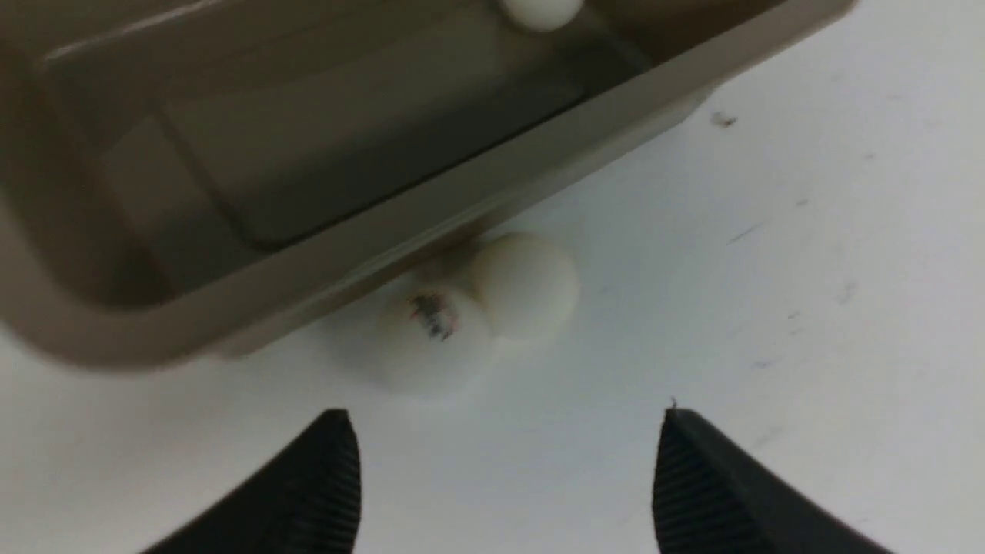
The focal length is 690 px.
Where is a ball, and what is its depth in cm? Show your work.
Pixel: (525, 274)
Edges: (504, 236), (550, 333)
Size in pixels = √((550 - 504)² + (333 - 236)²) = 107 px
Physical size ≈ 3.8 cm
Distance = focal length × physical size / size in pixels = 690 × 3.8 / 107 = 24.5 cm
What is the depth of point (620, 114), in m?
0.206
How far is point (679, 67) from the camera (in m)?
0.221
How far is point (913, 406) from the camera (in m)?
0.274
